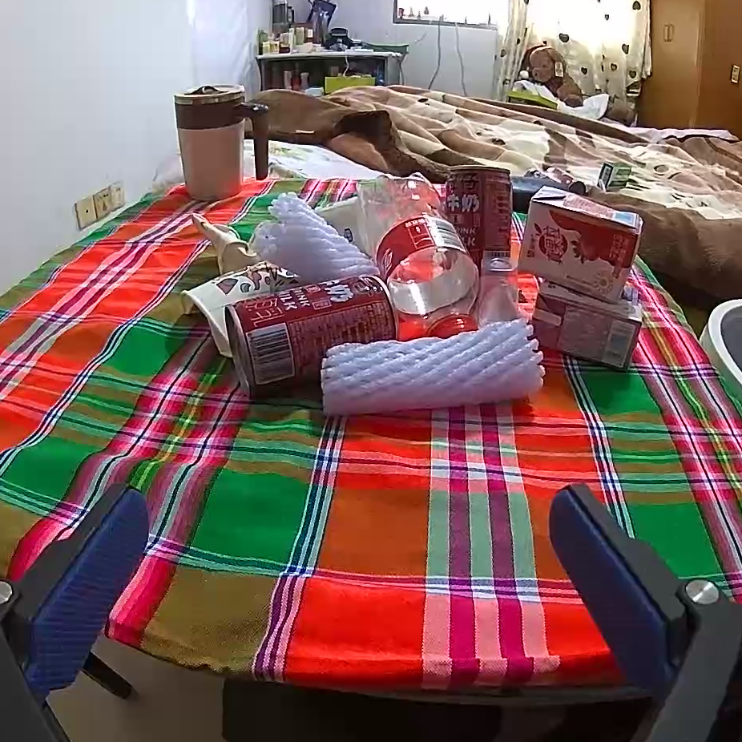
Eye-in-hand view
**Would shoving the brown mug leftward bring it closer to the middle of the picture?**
no

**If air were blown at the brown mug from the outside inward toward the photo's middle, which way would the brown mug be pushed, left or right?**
right

